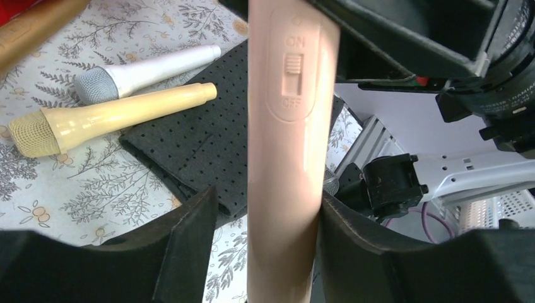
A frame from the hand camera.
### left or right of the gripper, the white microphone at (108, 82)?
left

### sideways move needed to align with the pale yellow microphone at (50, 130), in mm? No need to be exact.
209 mm to the left

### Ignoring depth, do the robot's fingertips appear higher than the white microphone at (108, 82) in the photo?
no

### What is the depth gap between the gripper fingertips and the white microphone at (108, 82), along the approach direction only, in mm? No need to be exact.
183 mm

